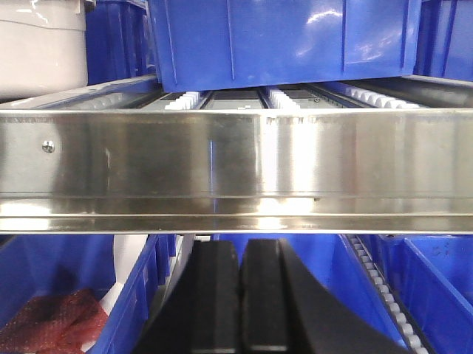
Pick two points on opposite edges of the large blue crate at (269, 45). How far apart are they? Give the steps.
Actual size ≈ 42.6 cm
Edge pixels: (156, 45), (415, 45)
Size in the image = 415 - 156 = 259 px
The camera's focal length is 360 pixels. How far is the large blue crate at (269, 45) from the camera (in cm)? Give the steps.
Distance = focal length * actual size / size in the image = 360 * 42.6 / 259 = 59.2 cm
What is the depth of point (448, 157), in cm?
26.1
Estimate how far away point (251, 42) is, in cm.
60.6
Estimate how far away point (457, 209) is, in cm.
27.4
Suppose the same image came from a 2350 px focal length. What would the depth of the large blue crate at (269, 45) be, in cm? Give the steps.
Distance = focal length * actual size / size in the image = 2350 * 42.6 / 259 = 386.5 cm
